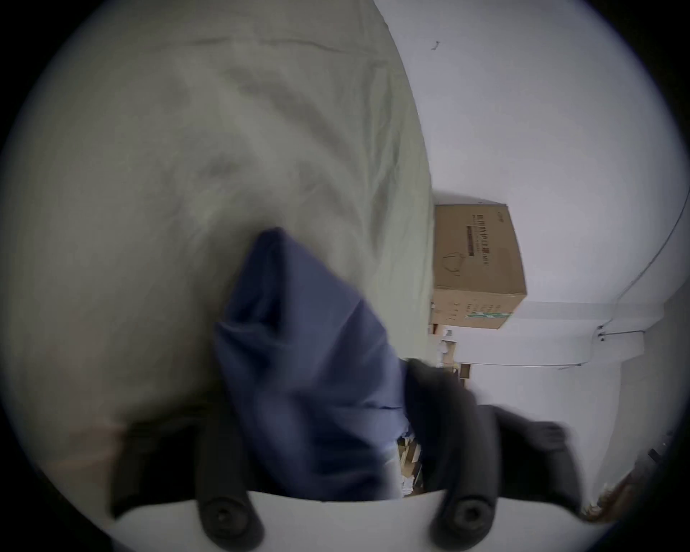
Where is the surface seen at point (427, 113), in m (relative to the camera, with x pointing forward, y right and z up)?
(0.691, 0.377, 0.753)

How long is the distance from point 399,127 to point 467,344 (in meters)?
3.06

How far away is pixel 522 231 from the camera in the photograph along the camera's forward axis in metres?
1.05

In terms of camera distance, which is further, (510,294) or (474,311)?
(474,311)

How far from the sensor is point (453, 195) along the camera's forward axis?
106.8 cm

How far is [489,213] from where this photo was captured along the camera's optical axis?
0.99m

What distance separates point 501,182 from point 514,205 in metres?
0.21

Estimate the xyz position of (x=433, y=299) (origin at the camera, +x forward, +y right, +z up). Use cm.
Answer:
(98.5, 45.5, -11.4)

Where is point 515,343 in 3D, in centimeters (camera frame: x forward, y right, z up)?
(222.0, 249.6, -97.0)

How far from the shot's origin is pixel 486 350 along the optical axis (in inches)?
94.36

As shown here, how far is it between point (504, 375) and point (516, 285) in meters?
2.60

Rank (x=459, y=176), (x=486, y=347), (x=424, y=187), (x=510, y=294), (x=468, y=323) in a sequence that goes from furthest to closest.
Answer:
1. (x=486, y=347)
2. (x=468, y=323)
3. (x=459, y=176)
4. (x=510, y=294)
5. (x=424, y=187)

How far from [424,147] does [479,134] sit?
1.058 ft

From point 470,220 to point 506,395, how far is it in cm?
283.7

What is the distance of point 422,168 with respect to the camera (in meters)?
0.59

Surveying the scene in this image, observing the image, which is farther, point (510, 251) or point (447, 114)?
point (510, 251)

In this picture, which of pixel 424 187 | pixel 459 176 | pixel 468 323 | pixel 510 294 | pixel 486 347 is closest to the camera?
pixel 424 187

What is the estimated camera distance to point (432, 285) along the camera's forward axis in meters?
0.91

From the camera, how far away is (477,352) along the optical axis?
96.56 inches

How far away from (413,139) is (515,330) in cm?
290.2

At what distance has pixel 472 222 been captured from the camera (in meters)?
1.00

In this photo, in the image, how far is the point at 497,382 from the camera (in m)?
2.22

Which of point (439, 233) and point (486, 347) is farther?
point (486, 347)
